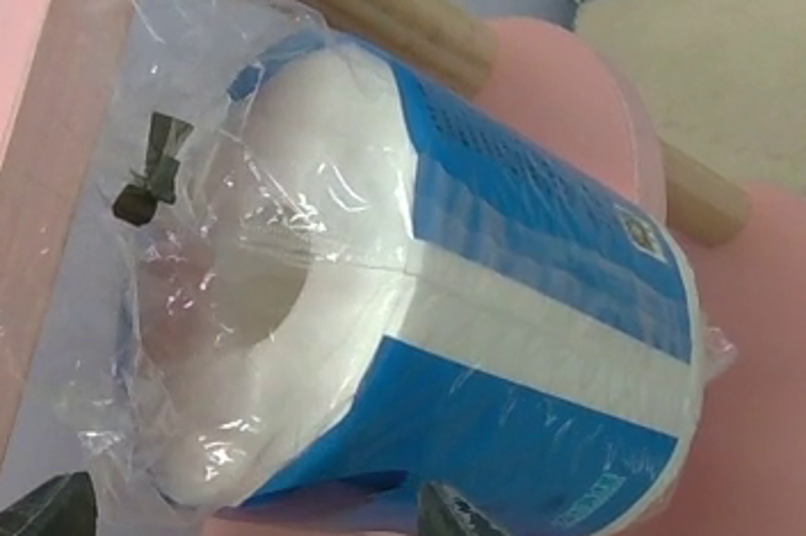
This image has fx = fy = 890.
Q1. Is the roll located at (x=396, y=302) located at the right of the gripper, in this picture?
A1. Yes.

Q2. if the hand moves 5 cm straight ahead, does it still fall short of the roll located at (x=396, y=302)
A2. No.

